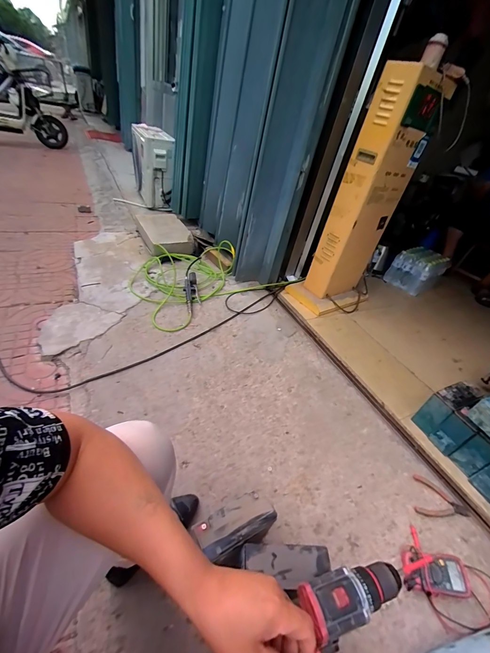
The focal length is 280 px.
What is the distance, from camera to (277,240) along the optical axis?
148.2 centimetres

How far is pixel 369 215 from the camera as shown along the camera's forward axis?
1301 millimetres

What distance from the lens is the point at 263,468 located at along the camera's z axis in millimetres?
882

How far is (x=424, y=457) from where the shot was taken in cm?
93.8

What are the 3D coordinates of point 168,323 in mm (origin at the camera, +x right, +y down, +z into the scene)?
(-362, -12, 1345)

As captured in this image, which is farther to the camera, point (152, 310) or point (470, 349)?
point (470, 349)

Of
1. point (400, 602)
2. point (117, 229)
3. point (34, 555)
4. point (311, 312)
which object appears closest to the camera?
point (34, 555)

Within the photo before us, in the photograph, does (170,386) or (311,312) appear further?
(311,312)

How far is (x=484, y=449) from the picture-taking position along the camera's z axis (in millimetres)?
858

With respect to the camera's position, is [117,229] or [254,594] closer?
[254,594]

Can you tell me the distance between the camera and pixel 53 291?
145.2cm

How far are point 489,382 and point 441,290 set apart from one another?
1.155 m

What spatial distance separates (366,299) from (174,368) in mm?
1206

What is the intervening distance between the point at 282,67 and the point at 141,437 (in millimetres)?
1404

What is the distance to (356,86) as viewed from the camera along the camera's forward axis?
121.2cm

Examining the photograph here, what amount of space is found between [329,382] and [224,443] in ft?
1.615

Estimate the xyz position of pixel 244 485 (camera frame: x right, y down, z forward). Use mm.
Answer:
(-2, 469, 834)

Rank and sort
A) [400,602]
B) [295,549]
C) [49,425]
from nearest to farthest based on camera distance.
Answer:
[49,425]
[295,549]
[400,602]

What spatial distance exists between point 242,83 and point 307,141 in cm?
64.3

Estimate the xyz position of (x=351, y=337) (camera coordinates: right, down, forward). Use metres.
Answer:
(0.518, 0.052, 1.383)

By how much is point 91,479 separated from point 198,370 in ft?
2.749

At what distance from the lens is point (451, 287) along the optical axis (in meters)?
2.283

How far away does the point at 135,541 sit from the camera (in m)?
0.301
